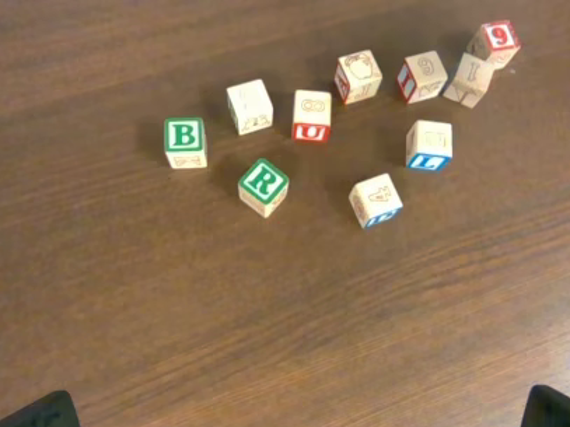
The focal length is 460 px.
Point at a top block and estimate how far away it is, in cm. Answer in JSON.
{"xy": [493, 46], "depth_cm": 40.7}
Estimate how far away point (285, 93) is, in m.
0.411
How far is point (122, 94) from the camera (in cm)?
39.6
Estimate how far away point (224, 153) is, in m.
0.392
